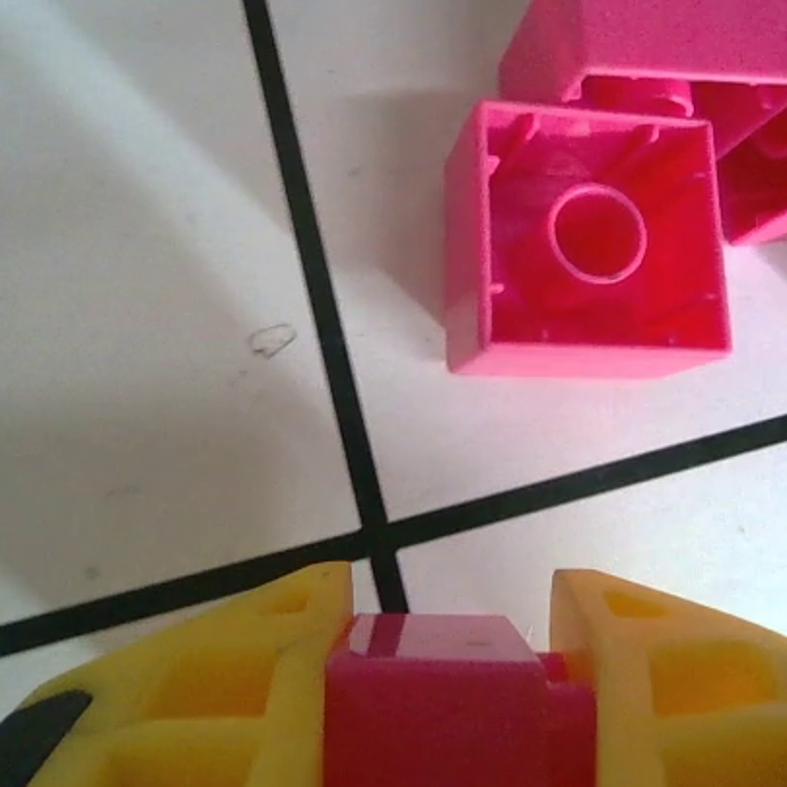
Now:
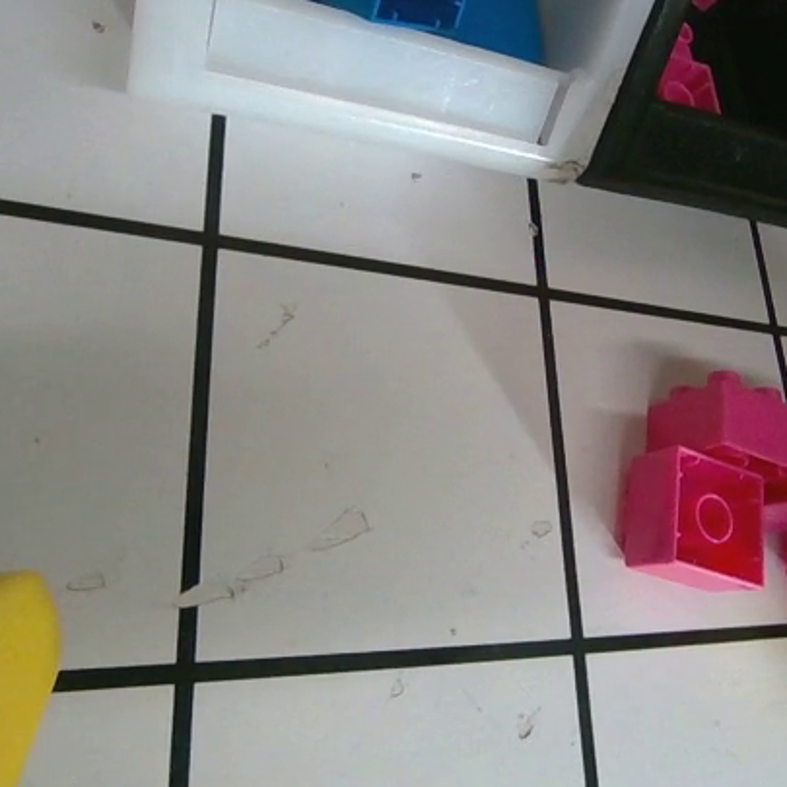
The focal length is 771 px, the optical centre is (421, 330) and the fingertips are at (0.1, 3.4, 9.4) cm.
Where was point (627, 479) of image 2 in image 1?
[446, 210]
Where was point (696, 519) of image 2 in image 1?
[551, 247]
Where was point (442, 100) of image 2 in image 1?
out of view
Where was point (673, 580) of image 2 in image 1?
[553, 375]
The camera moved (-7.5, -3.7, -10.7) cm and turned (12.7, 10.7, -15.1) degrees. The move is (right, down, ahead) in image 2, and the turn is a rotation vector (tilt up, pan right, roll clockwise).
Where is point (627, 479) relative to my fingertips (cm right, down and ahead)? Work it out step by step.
Match in image 1: (446, 210)
Lens distortion: small
With the camera's turn undone = (446, 210) rotated by (-12.7, -10.7, 15.1) degrees = (311, 372)
Shift in x = 311 - 627 = -316 px
Pixels from centre = 311 - 421 = -110 px
Depth = (focal length * move right - pixels from centre * move ahead) / shift = (771 * (-7.5) - (-110) * (-10.7)) / (-316) = (-5782.5 - 1177) / (-316) = -6959.5 / (-316) = 22.0 cm
Right of the camera = (x - centre x) * depth / focal length = (627 - 421) * 22.0 / 771 = 5.9 cm
Down from the camera = (y - centre y) * depth / focal length = (479 - 330) * 22.0 / 771 = 4.3 cm
Offset = (right, down, depth) - fingertips = (5.9, 4.3, 22.0) - (0.1, 3.4, 9.4) = (5.8, 0.9, 12.6) cm
Between the fingers? no
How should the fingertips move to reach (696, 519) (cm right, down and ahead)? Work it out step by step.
Match in image 1: (551, 247)
Lens distortion: small
With the camera's turn undone = (551, 247) rotated by (-12.7, -10.7, 15.1) degrees = (402, 435)
Shift in x = 402 - 696 = -294 px
Pixels from centre = 402 - 421 = -19 px
Depth = (focal length * move right - pixels from centre * move ahead) / shift = (771 * (-7.5) - (-19) * (-10.7)) / (-294) = (-5782.5 - 203.3) / (-294) = -5985.8 / (-294) = 20.4 cm
Right of the camera = (x - centre x) * depth / focal length = (696 - 421) * 20.4 / 771 = 7.3 cm
Down from the camera = (y - centre y) * depth / focal length = (519 - 330) * 20.4 / 771 = 5.0 cm
Offset = (right, down, depth) - fingertips = (7.3, 5.0, 20.4) - (0.1, 3.4, 9.4) = (7.2, 1.6, 11.0) cm
Between the fingers? no
